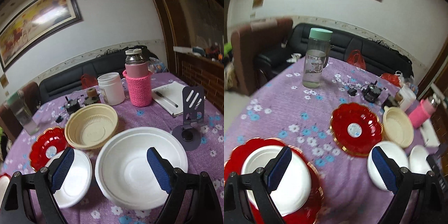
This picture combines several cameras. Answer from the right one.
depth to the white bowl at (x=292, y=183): 6.4 in
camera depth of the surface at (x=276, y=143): 7.2 in
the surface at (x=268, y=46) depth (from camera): 39.2 in
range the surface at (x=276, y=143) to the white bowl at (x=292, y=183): 3.3 in
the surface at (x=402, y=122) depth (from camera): 14.6 in
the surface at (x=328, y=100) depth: 14.4 in
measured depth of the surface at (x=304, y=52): 47.7 in
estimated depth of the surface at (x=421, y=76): 55.6 in
